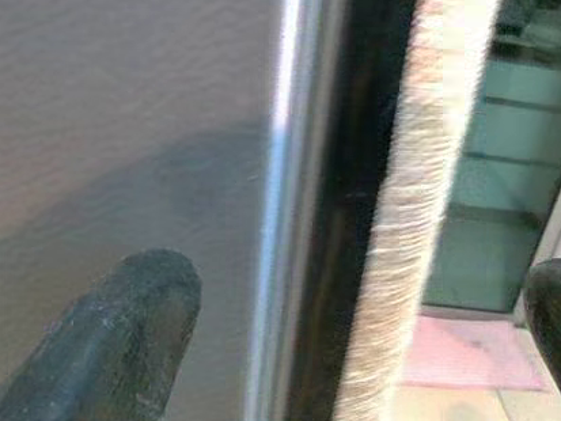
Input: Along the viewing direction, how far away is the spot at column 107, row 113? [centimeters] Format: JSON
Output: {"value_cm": 11}
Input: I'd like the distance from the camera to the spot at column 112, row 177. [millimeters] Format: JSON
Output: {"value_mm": 115}
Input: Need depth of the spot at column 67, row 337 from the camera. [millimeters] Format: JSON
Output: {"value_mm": 69}
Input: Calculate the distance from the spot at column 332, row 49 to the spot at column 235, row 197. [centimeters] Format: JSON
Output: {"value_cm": 4}
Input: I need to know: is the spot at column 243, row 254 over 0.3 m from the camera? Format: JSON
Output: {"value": false}
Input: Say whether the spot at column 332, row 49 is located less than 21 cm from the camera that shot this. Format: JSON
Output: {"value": true}
